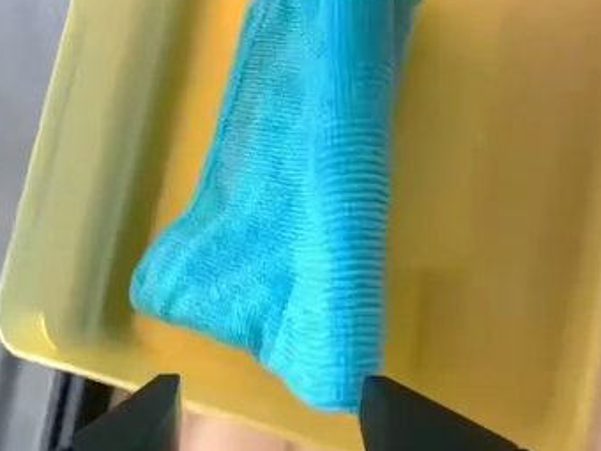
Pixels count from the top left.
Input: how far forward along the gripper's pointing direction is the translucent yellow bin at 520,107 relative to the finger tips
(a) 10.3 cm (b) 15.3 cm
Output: (a) 10.3 cm
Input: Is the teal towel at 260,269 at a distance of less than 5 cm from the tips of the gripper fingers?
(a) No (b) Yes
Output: (a) No
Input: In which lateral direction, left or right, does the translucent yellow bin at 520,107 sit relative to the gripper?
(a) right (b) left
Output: (a) right
